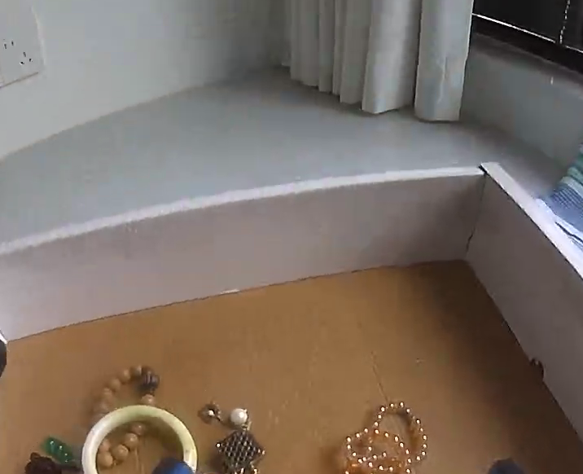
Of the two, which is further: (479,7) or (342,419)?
(479,7)

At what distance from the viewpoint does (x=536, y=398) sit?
0.33m

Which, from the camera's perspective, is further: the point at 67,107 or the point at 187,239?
the point at 67,107

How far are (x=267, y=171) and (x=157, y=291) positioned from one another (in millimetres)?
259

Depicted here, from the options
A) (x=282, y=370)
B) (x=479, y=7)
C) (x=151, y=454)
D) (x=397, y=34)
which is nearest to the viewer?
(x=151, y=454)

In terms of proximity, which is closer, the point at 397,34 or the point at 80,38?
the point at 397,34

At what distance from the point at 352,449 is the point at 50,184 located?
56.1cm

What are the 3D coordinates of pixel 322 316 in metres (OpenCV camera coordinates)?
(0.026, 0.066, 0.414)

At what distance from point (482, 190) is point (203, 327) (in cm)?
26.8

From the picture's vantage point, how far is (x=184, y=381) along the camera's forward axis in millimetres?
365

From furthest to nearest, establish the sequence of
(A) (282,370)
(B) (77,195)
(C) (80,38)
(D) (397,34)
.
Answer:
(C) (80,38) → (D) (397,34) → (B) (77,195) → (A) (282,370)

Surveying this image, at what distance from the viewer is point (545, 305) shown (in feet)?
1.12

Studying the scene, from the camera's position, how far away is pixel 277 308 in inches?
16.62

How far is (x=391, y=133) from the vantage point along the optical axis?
2.320ft

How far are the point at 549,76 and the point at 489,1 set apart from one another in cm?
25.5

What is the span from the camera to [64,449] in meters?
0.31

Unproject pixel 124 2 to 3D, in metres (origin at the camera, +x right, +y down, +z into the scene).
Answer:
(-0.285, -0.406, 0.750)

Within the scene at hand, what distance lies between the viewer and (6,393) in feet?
1.18

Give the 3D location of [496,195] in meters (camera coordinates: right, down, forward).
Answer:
(0.172, -0.040, 0.400)

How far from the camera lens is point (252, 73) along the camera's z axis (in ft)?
3.12

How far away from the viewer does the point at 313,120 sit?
75.3 cm

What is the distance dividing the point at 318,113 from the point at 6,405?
604 millimetres

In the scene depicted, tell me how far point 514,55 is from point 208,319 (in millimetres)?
611
